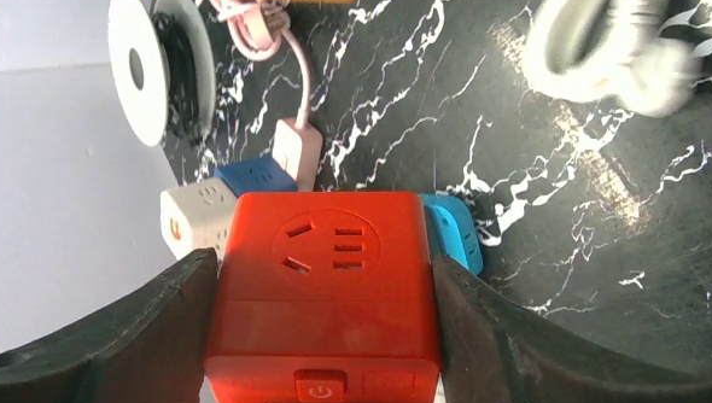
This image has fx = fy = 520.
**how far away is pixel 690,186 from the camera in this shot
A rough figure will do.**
0.27 m

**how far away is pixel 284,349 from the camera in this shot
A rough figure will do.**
0.12 m

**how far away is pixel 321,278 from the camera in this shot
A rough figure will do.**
0.14 m

